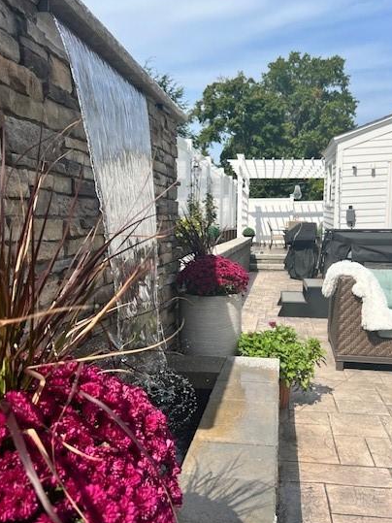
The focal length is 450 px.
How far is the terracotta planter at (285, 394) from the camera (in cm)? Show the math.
Edge pixels: (284, 380), (284, 409)
True size ≈ 20.8 cm
Size in the image = 409 − 380 = 29 px
Depth = focal length × true size ÷ size in the image = 450 × 20.8 ÷ 29 = 322.8 cm
